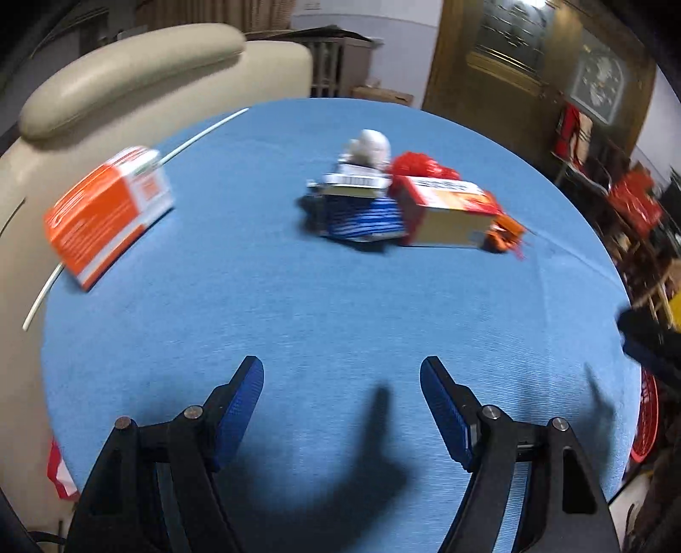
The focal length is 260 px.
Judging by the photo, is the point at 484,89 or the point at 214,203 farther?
the point at 484,89

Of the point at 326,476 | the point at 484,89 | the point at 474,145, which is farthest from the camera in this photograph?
the point at 484,89

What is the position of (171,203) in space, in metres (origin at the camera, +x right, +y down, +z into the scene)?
(-0.176, -0.092, 0.221)

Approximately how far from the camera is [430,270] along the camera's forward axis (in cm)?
20.2

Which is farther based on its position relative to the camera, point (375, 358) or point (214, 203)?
point (214, 203)

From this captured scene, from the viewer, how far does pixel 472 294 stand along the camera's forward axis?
190 millimetres

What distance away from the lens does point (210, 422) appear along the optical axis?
0.219 feet

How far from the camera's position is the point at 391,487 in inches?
4.35

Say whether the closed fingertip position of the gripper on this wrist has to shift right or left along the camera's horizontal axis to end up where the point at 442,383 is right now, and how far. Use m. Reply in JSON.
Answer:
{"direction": "right", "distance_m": 0.039}

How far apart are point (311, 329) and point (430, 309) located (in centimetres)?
8.5

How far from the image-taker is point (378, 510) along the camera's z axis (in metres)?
0.10

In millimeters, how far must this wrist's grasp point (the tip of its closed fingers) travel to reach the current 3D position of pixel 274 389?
44

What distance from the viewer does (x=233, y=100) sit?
471 mm

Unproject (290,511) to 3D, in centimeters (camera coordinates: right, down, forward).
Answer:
(-2.6, 11.6, 9.9)

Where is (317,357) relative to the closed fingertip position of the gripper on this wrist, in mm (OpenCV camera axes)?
(-13, 5, 24)

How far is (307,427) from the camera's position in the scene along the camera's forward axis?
12.9cm

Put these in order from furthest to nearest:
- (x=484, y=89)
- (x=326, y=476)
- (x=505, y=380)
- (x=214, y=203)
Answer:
(x=484, y=89), (x=214, y=203), (x=505, y=380), (x=326, y=476)

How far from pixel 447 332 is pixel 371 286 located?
63 mm

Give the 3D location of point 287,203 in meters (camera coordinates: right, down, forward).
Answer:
(-0.050, -0.085, 0.240)

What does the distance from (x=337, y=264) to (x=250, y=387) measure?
4.83 inches

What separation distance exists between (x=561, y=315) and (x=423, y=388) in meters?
0.19

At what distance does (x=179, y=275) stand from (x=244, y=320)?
2.95 inches

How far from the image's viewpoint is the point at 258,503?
10.0cm

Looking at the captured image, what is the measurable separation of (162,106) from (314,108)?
32.3 cm

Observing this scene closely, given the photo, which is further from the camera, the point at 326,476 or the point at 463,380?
the point at 463,380

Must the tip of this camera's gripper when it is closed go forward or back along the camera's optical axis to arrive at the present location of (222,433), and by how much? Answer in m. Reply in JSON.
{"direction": "back", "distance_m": 0.065}

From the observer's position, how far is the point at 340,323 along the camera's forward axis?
0.554ft
